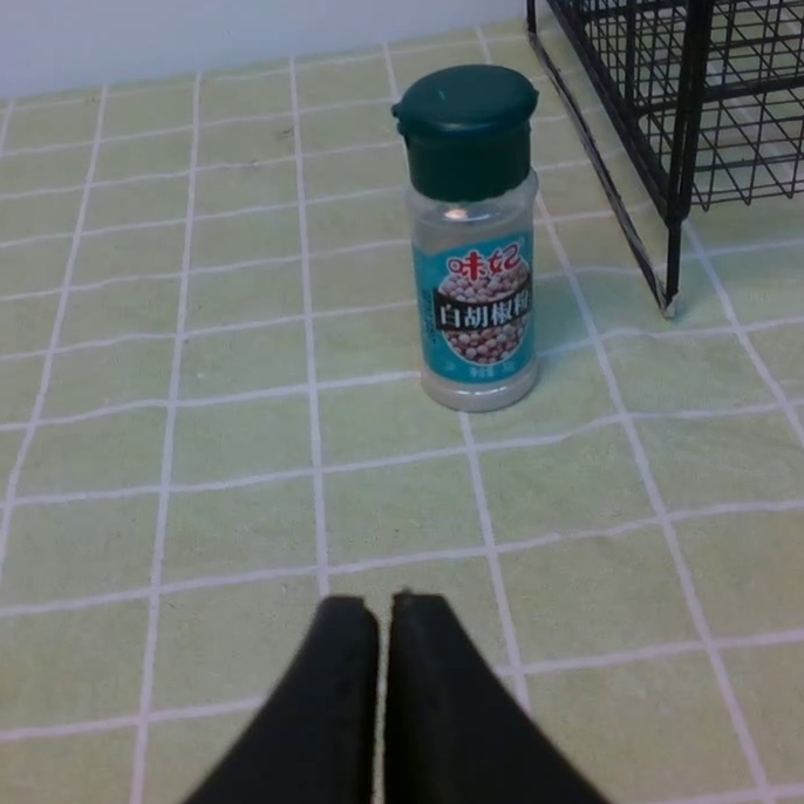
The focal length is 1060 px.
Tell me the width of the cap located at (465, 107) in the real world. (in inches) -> 1.3 in wide.
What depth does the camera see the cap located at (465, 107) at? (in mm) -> Depth: 280 mm.
